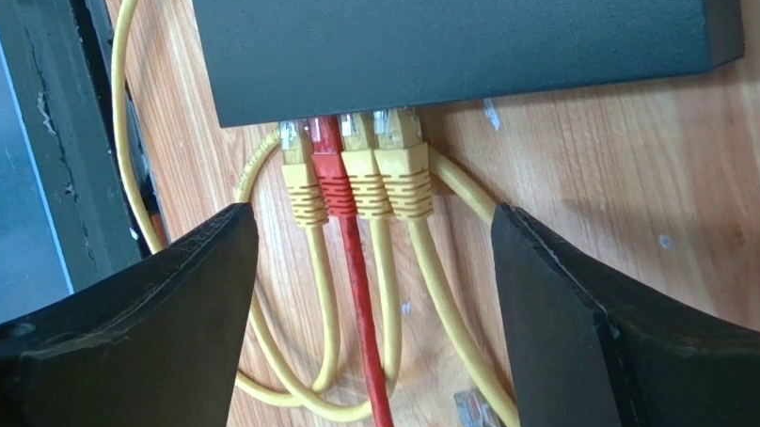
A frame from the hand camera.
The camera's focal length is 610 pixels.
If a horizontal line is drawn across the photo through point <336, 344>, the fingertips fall above it.
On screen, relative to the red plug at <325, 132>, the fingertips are lower.
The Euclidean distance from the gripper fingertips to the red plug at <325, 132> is 4.8 cm.
